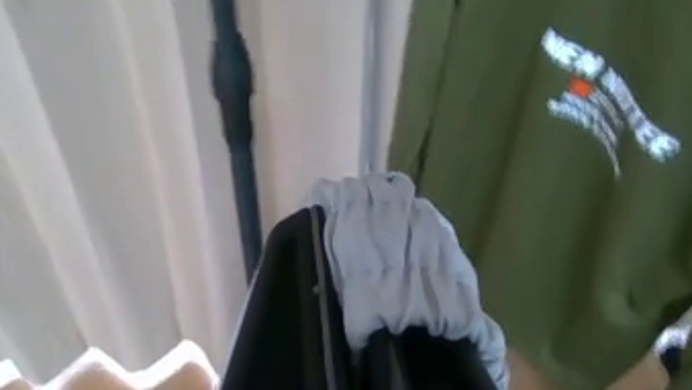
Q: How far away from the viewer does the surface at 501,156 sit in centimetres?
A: 67.6 centimeters
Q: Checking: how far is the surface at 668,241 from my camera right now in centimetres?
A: 55.6 centimeters
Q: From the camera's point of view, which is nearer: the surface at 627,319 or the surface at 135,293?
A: the surface at 627,319
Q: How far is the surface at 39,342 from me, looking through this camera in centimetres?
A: 110.6 centimeters
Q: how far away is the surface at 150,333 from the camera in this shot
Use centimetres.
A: 112.0 centimeters
